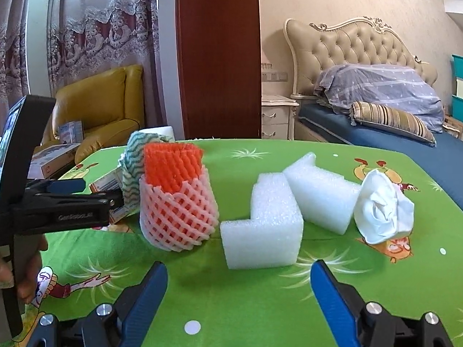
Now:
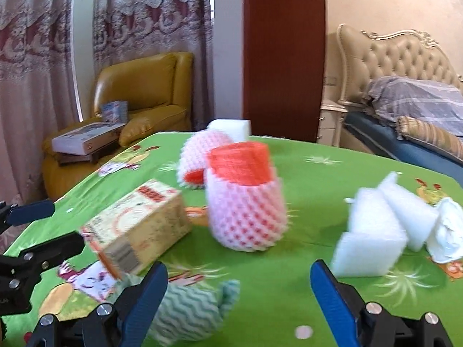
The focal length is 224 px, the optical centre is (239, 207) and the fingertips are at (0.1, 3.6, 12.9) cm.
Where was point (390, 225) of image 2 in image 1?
[285, 208]
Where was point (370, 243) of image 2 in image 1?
[257, 230]
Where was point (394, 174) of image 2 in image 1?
[311, 155]
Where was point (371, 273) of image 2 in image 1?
[274, 263]
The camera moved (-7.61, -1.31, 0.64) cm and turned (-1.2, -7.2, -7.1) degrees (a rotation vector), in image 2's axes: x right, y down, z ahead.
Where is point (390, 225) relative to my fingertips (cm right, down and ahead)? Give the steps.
Match in image 1: (285, 208)
Lens distortion: too large to triangulate
Depth by eye ~ 16.6 cm
Right of the camera ~ 13.5 cm
Down from the camera ~ 1.6 cm
From the fingertips = (right, down, depth) - fingertips = (13.5, 1.6, 16.6) - (0.1, 3.6, 12.9) = (13.4, -2.0, 3.7) cm
Is that point where the fingertips would close? no
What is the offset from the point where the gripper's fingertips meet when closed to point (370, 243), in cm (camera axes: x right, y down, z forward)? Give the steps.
Match in image 1: (257, 230)
Lens distortion: too large to triangulate
Depth by eye ~ 15.9 cm
Right of the camera ~ 10.7 cm
Down from the camera ~ 3.0 cm
From the fingertips = (right, down, depth) - fingertips = (10.7, 3.0, 15.9) - (0.1, 3.6, 12.9) = (10.6, -0.6, 3.0) cm
Is that point where the fingertips would close? no
